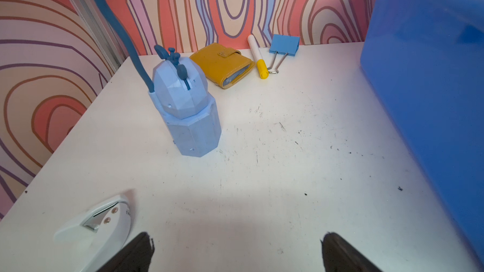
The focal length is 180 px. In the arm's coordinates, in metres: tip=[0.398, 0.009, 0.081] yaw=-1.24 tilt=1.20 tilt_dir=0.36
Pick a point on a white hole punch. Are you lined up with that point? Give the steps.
White hole punch: at (97, 233)
Spot straight below the gripper: (242, 268)
Error right in the picture ~ -0.122 m
Error up in the picture ~ 0.022 m
Picture right, in the arm's axes = (cos(yaw), sin(yaw)) = (cos(-1.24), sin(-1.24)) = (0.325, -0.946)
Picture up, in the arm's axes = (-sin(yaw), cos(yaw)) = (0.946, 0.325)
Move = error right * picture right + error up * picture up = -0.122 * (0.325, -0.946) + 0.022 * (0.946, 0.325) = (-0.019, 0.123) m
New position = tip + move = (0.398, 0.009) + (-0.019, 0.123) = (0.379, 0.132) m
Length of the move = sqrt((-0.019)**2 + 0.123**2) = 0.124 m
Lined up (within 0.02 m)? 0.124 >= 0.02, so no
